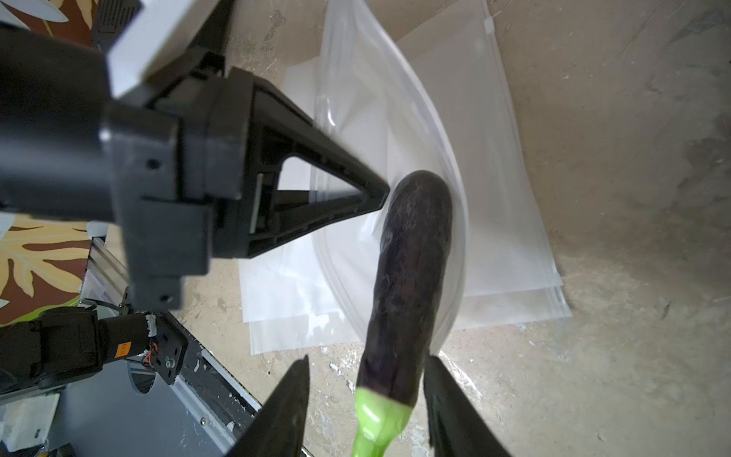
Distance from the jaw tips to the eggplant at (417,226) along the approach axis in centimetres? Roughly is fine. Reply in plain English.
The axial distance from the jaws to the eggplant at (417,226) is 4 centimetres.
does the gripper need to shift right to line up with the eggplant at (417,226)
yes
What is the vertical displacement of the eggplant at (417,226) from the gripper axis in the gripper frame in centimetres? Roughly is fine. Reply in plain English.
Relative to where the jaws point in the wrist view, the eggplant at (417,226) is 4 centimetres up.
